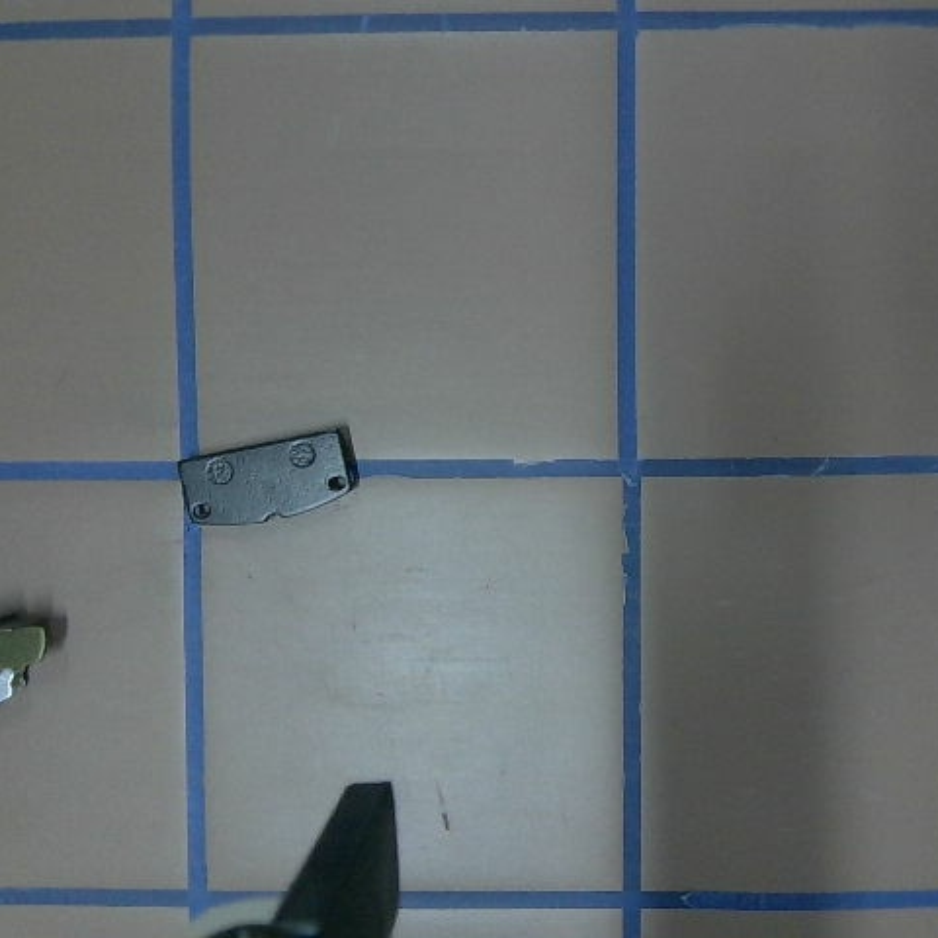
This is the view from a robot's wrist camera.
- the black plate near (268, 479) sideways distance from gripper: Left by 19 cm.
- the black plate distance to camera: 48 cm.
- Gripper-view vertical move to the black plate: Up.
